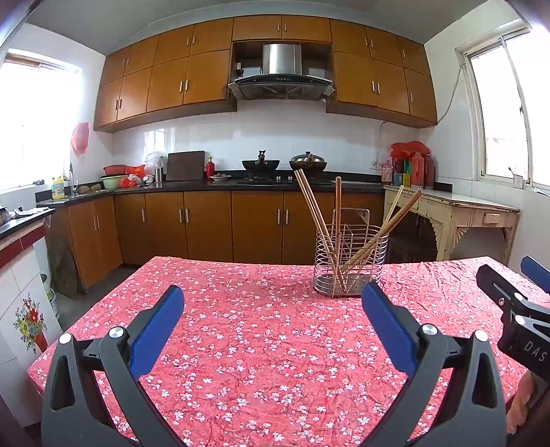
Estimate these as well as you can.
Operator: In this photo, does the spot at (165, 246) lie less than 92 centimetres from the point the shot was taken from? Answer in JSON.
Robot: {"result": false}
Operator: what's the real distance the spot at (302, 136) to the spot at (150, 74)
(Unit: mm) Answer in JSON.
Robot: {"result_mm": 1662}
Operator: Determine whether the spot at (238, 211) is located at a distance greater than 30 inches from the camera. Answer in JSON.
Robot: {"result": true}
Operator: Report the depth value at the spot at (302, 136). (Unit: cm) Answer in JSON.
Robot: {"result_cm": 194.4}
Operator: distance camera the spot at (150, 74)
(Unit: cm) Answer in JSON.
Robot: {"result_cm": 143.6}
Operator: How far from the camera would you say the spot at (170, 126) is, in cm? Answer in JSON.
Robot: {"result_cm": 192.2}
